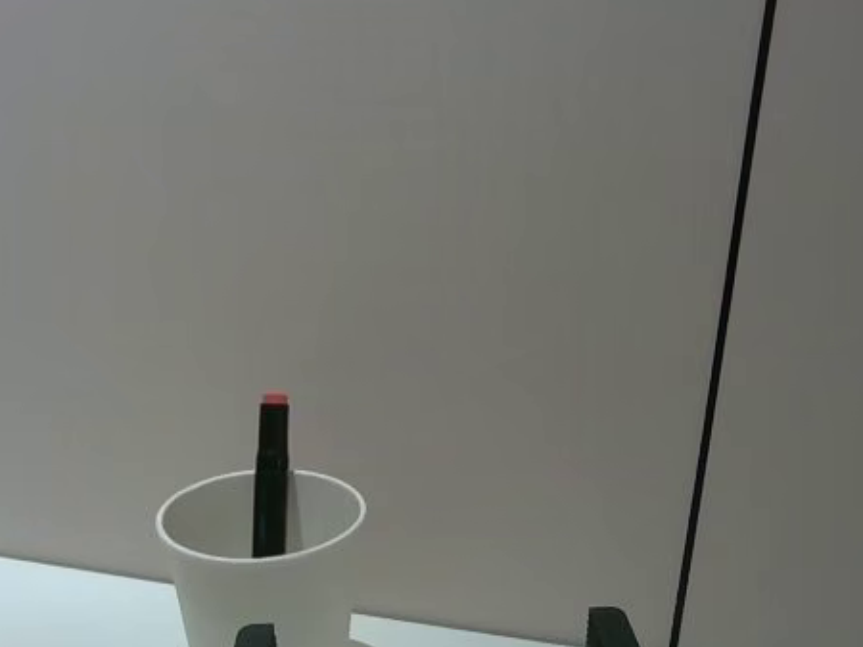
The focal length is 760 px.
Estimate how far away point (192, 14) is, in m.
0.357
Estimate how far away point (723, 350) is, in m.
0.347
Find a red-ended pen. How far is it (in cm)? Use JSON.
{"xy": [273, 413], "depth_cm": 35.5}
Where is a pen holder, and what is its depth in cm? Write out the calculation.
Pixel: (298, 588)
Opposite edges: (178, 604), (348, 624)
Size in pixels = sqrt((348 - 178)^2 + (624 - 604)^2) = 171 px
Physical size: about 7.1 cm
Depth = focal length * physical size / size in pixels = 760 * 7.1 / 171 = 31.6 cm
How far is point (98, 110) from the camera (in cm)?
38.4
